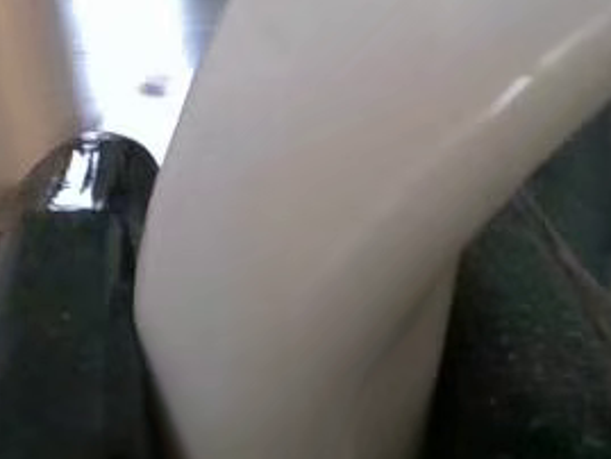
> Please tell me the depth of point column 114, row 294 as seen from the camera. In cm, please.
6.3 cm
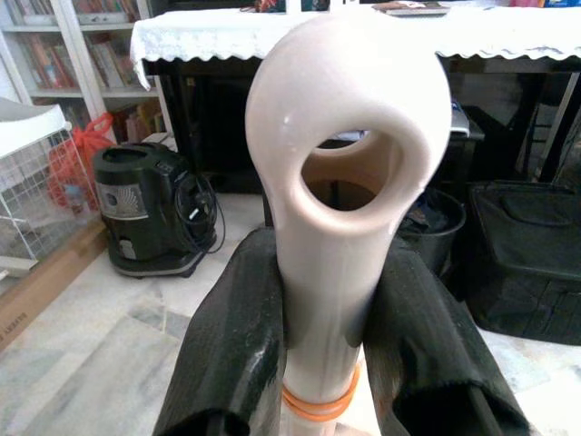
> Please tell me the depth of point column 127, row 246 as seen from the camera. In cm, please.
115.2 cm
